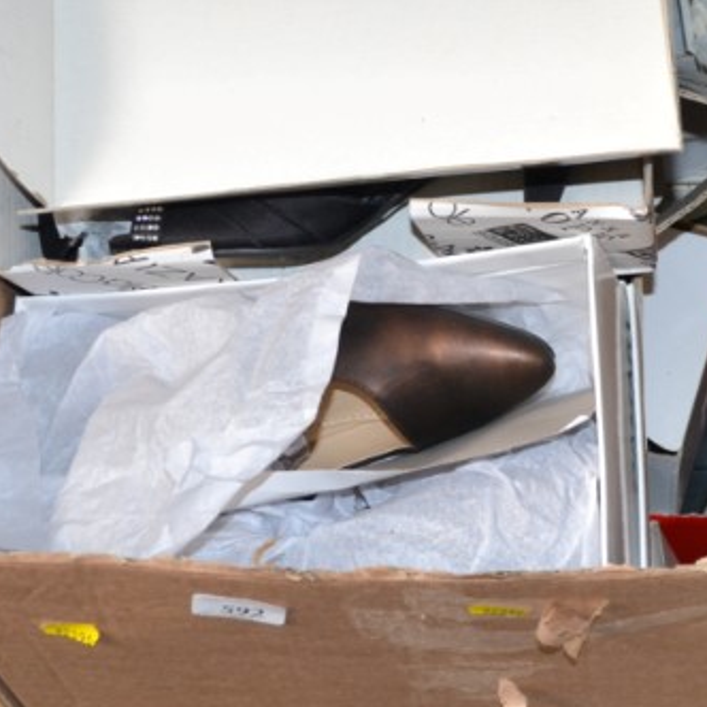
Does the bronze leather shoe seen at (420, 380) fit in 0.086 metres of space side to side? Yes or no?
yes

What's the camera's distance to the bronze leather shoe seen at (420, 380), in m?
1.31 metres

